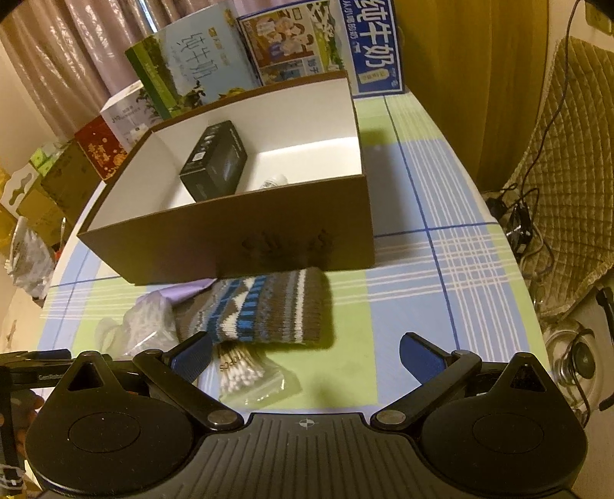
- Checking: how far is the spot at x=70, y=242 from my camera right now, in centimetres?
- Somewhere near 50 centimetres.
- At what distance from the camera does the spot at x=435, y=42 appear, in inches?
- About 18 inches.
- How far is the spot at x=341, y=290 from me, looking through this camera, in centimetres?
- Close to 29 centimetres.
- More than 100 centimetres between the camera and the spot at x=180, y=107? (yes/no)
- no
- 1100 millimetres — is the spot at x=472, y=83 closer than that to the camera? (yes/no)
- yes
